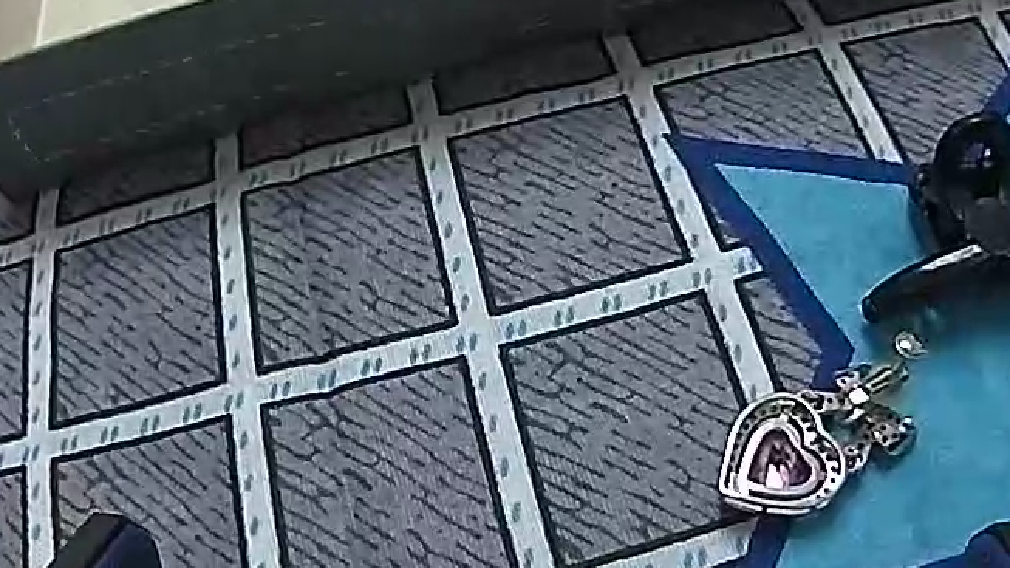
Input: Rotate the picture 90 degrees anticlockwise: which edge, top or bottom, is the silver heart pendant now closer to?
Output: Top.
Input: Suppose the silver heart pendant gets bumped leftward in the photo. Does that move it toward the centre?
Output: Yes.
